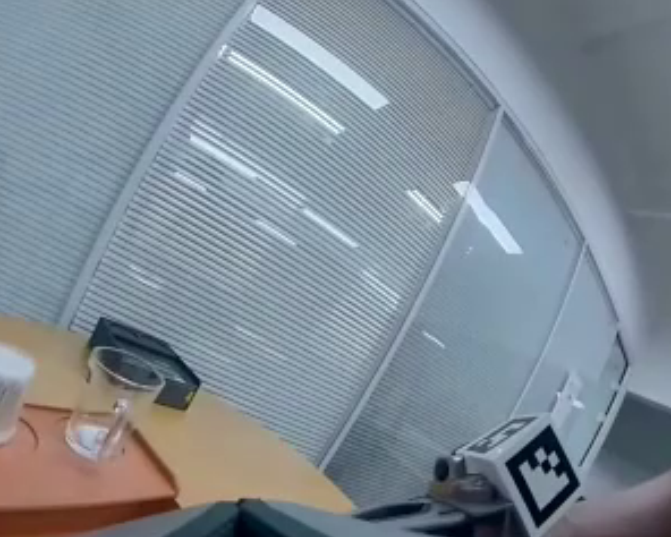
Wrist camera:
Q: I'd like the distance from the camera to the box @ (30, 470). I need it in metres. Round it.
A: 0.17 m.
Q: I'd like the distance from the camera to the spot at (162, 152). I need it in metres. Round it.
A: 0.89 m.
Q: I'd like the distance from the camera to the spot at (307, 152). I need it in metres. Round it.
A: 1.12 m.
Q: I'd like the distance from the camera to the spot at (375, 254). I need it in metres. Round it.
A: 1.27 m.
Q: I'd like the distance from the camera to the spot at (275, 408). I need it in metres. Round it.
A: 1.11 m.
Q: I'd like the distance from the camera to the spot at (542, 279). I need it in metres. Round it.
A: 1.86 m.
